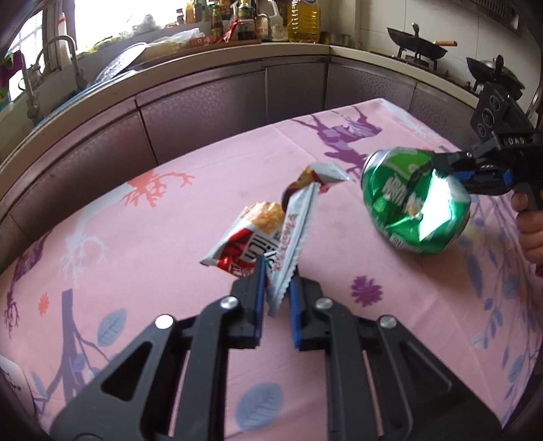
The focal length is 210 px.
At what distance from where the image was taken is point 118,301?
13.3 cm

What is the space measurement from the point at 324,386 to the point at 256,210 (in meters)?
0.12

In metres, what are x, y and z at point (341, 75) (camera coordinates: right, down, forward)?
(0.282, -0.588, 0.707)

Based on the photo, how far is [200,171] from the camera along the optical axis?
9.81 inches

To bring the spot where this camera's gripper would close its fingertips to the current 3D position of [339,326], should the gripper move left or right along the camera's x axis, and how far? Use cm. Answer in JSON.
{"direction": "right", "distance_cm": 2.3}

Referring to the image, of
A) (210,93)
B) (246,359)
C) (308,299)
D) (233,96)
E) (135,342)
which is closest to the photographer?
(135,342)

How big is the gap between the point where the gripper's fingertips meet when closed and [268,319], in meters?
0.04

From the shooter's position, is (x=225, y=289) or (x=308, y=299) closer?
(x=308, y=299)

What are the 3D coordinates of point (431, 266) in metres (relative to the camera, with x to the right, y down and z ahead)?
(0.146, 0.048, 0.151)

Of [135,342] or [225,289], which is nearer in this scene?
[135,342]

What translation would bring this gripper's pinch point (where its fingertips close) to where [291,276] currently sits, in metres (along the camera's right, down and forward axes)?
(0.008, -0.006, -0.037)

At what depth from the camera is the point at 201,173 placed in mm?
247

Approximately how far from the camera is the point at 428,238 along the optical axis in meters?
0.13

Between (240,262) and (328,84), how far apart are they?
932 millimetres

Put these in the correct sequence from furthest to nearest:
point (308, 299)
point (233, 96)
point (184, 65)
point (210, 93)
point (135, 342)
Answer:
point (233, 96) → point (210, 93) → point (184, 65) → point (308, 299) → point (135, 342)

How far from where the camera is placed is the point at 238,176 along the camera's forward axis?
0.783 feet

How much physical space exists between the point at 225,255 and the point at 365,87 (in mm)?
871

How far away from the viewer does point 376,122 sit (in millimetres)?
344

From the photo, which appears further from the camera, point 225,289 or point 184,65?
point 184,65

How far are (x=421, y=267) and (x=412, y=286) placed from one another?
0.02 metres

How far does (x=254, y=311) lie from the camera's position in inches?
2.97

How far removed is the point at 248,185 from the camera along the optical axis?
22.7 cm

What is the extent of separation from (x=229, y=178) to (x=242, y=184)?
0.02 meters

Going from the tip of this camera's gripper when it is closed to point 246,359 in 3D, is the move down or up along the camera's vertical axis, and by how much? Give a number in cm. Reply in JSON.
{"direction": "down", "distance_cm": 6.0}

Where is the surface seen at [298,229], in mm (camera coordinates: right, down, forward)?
(11, 7, 97)

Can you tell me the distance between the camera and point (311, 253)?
6.58 inches

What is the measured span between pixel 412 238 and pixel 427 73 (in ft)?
2.44
